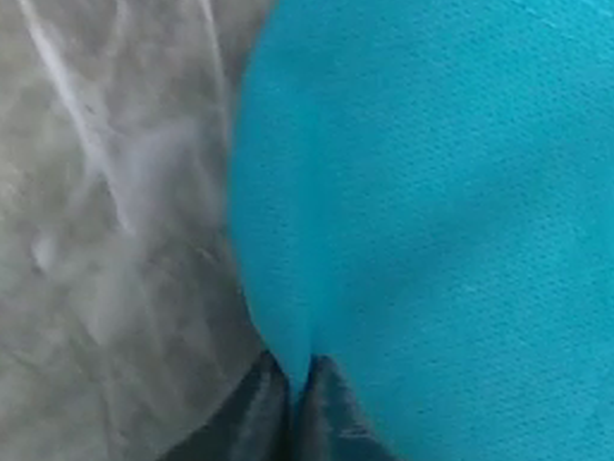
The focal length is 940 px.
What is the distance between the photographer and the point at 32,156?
13.9cm

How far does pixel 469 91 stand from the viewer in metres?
0.154

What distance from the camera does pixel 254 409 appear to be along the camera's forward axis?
11.5 centimetres

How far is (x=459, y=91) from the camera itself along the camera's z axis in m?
0.154

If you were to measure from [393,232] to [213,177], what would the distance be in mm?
31

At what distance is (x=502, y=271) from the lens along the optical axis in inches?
6.20

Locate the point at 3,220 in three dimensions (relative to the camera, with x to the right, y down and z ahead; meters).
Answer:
(-0.045, -0.001, 0.139)

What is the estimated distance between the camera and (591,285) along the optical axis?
161 mm

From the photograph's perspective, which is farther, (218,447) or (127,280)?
(127,280)

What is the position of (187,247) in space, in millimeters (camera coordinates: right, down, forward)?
(-19, 3, 147)

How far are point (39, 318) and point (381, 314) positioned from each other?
0.177 ft

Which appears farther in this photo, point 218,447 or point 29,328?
point 29,328

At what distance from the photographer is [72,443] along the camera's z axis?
145mm

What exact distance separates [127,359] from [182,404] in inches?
0.46

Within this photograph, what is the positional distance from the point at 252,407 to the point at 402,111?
0.059 m

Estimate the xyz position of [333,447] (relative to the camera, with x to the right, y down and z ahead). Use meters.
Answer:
(0.003, 0.024, 0.101)

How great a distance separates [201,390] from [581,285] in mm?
67

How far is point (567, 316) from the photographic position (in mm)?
160

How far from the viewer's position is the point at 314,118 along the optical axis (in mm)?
149

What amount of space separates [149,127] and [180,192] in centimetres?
1.1
